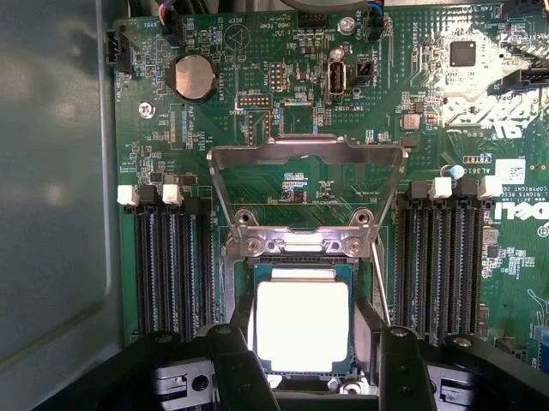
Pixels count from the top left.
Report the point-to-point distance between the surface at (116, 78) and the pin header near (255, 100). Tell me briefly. The distance is about 6.8 centimetres.
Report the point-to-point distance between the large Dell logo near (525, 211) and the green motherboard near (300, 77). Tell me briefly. The distance is about 11.9 centimetres.
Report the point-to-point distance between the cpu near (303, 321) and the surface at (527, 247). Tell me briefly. The distance is about 10.9 centimetres.
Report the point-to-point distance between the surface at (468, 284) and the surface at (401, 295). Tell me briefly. The distance is about 3.1 centimetres.
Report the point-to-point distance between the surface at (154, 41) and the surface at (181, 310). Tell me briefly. The distance is about 13.0 centimetres.
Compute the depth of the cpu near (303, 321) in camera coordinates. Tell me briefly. Close to 14.8 centimetres.
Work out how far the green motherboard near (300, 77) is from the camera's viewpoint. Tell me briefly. Maybe 15.4 centimetres.
